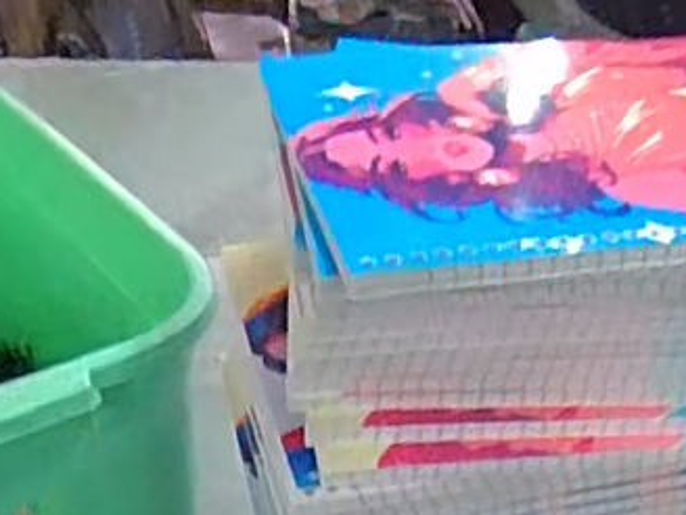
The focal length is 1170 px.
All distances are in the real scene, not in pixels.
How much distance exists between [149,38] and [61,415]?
1.833 metres

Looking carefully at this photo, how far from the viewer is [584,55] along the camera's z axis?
41.5cm

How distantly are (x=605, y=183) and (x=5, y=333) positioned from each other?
1.814 feet

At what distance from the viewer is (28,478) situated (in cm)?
48.1

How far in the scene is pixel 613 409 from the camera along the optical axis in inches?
13.60

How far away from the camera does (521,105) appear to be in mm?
375

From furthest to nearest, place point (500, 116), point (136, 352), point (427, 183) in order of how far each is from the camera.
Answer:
point (136, 352), point (500, 116), point (427, 183)

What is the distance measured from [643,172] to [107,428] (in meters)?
0.269

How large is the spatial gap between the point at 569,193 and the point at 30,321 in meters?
0.547

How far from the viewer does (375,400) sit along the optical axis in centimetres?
34.7

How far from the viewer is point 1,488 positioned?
475 millimetres

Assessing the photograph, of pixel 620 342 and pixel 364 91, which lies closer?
pixel 620 342

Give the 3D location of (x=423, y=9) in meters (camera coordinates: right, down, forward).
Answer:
(0.193, -0.574, 2.792)

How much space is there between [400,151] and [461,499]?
104mm

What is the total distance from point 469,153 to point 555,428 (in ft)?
0.279

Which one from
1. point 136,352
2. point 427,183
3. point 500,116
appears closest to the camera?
point 427,183

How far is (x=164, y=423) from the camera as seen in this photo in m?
0.530

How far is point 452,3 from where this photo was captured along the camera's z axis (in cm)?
281.2

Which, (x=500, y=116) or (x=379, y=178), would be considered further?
(x=500, y=116)

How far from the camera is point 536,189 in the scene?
320 millimetres

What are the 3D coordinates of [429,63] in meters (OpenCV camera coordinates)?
(0.030, -0.064, 0.398)

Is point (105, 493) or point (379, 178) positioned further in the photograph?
point (105, 493)

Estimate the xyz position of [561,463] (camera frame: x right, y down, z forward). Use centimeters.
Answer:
(6.4, 6.1, 33.6)
